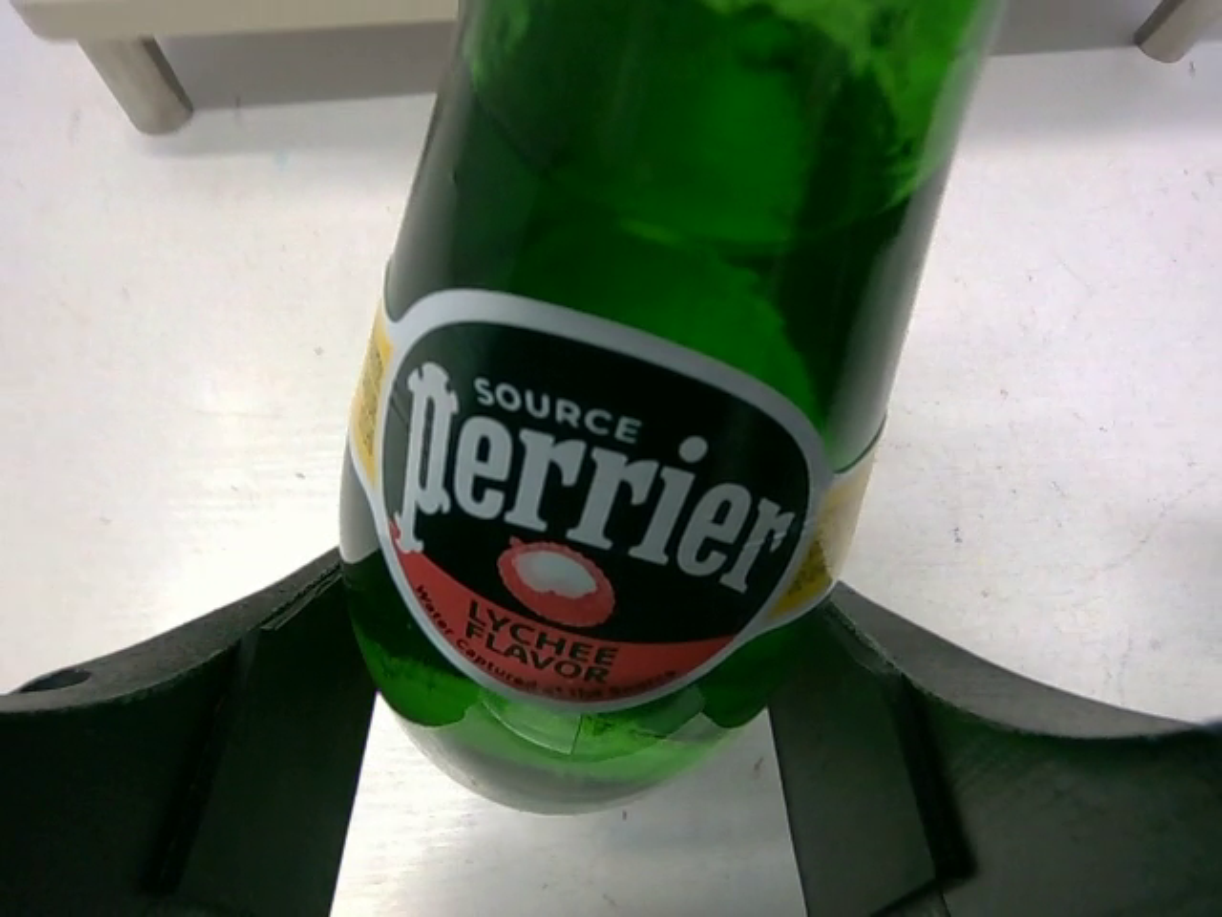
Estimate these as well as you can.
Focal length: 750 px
Question: How wide does the hand have to open to take the leg at (134, 65)?
a: 0.050 meters
b: 0.106 meters
c: 0.023 meters
Answer: c: 0.023 meters

Question: The leg at (134, 65), length end to end?
a: 0.083 meters
b: 0.010 meters
c: 0.041 meters
d: 0.021 meters
Answer: c: 0.041 meters

Question: What's the camera depth reading for the bottle?
a: 0.072 meters
b: 0.024 meters
c: 0.042 meters
d: 0.014 meters
Answer: a: 0.072 meters

Question: What's the depth to the leg at (134, 65)?
a: 0.499 meters
b: 0.275 meters
Answer: b: 0.275 meters

